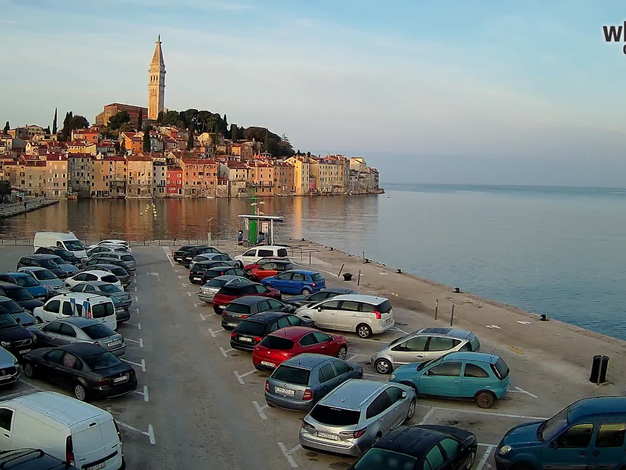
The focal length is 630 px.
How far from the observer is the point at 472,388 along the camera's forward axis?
12639 mm

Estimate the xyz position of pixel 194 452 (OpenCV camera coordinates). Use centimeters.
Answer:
(-193, 352, 1020)

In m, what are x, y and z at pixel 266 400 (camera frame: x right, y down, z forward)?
(-0.93, 3.30, 12.57)

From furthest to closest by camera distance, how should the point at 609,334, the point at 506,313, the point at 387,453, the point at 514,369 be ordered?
the point at 609,334 > the point at 506,313 > the point at 514,369 > the point at 387,453

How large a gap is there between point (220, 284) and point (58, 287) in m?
6.11

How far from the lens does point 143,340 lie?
17.8 metres

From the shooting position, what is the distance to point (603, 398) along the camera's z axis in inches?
397

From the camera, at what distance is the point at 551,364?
16.5 meters

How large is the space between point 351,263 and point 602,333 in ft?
46.0

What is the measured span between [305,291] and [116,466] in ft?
53.9

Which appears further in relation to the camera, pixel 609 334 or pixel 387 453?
pixel 609 334

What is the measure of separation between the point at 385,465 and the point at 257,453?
2.94 m

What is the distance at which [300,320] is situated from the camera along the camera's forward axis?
56.8ft

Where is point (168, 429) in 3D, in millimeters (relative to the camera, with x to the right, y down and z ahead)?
(-2569, 3440, 11149)

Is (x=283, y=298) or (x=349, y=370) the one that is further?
(x=283, y=298)

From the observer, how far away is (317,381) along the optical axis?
12.0 metres

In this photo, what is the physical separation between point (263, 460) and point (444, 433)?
2.93 meters

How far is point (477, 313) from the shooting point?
23822 millimetres

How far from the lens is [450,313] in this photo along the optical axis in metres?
23.3

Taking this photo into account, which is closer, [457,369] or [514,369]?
[457,369]

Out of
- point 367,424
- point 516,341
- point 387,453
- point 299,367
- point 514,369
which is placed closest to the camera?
point 387,453

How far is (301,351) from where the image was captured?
14419mm

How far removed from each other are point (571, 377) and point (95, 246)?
3036 centimetres
